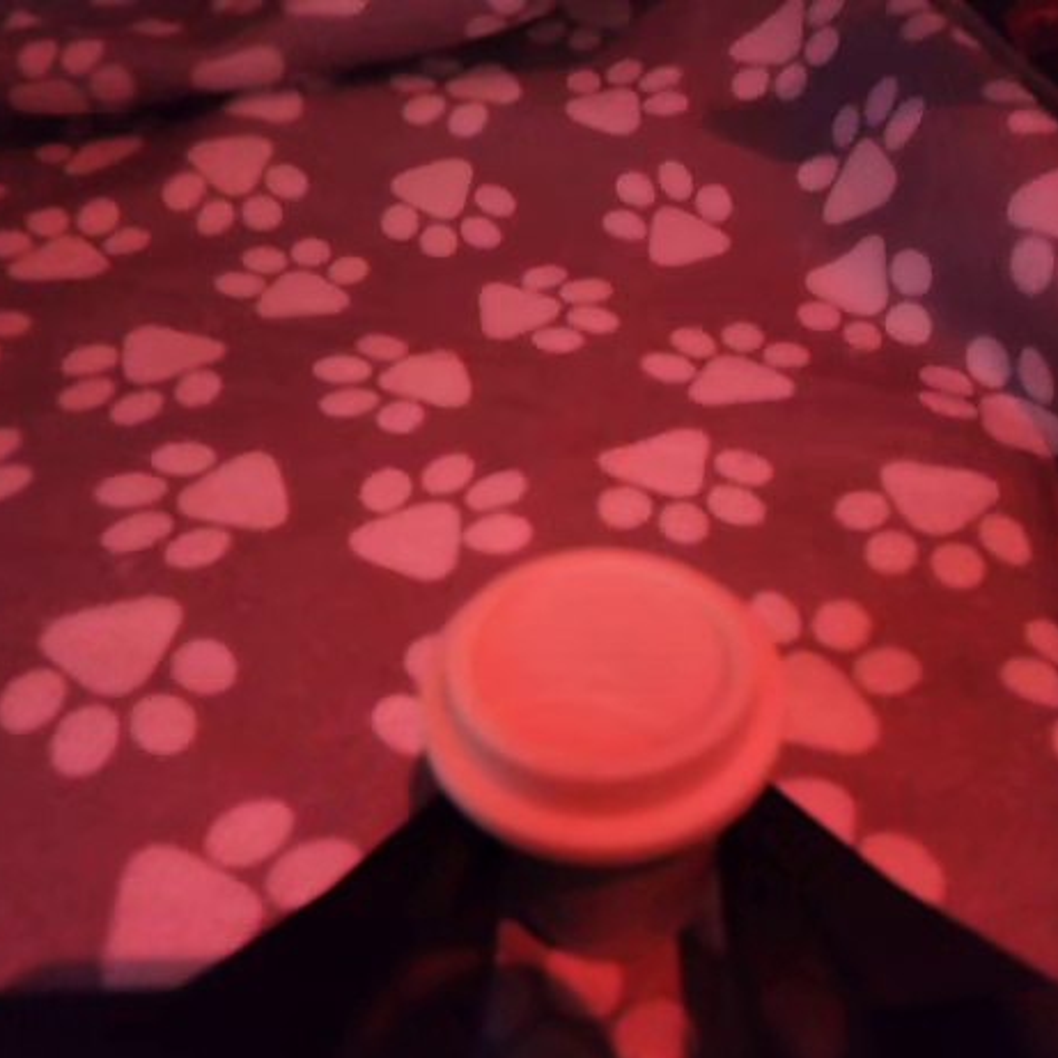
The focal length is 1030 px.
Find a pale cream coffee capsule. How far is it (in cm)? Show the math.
Position in the image: (607, 682)
Edges: (423, 705), (781, 705)
Span in pixels = 781 - 423 = 358 px
Physical span ≈ 3.5 cm
Distance = focal length · physical span / span in pixels = 1030 · 3.5 / 358 = 10.1 cm
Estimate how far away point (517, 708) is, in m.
0.10
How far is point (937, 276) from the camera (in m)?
0.22
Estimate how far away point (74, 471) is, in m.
0.19
